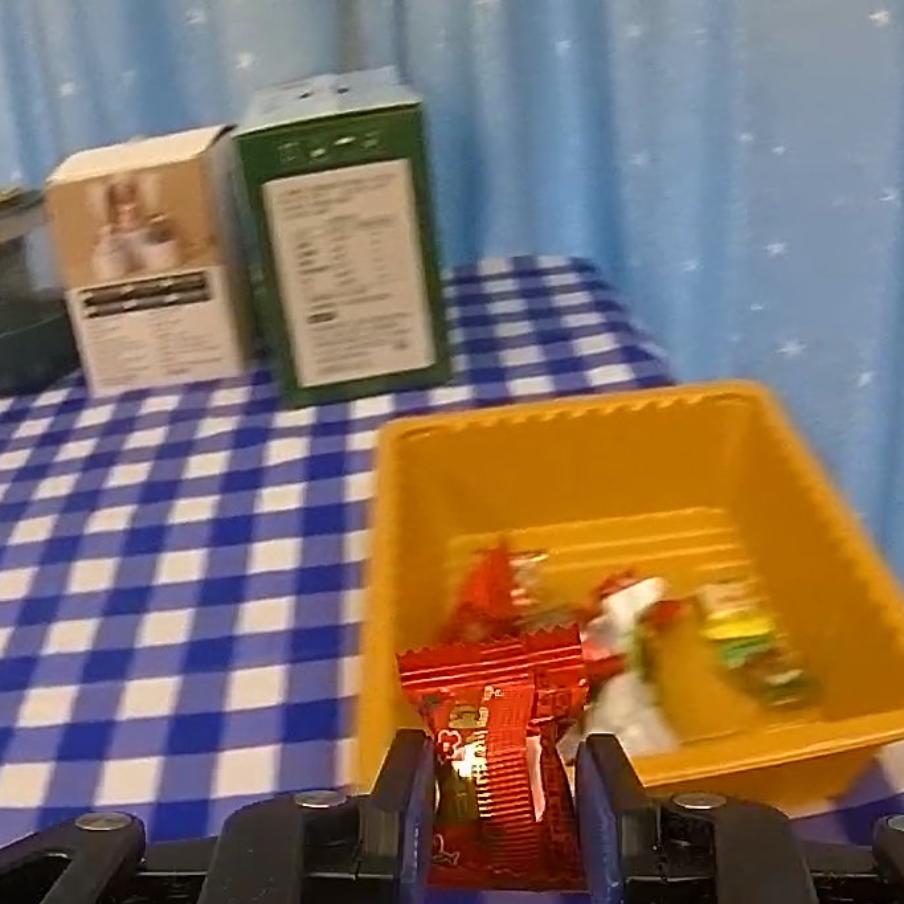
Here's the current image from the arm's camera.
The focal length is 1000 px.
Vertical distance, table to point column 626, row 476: 24 millimeters
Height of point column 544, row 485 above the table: 25 millimeters
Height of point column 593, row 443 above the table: 44 millimeters
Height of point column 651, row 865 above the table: 230 millimeters
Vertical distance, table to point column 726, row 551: 0 millimeters
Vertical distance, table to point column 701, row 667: 0 millimeters
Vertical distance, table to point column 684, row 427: 48 millimeters
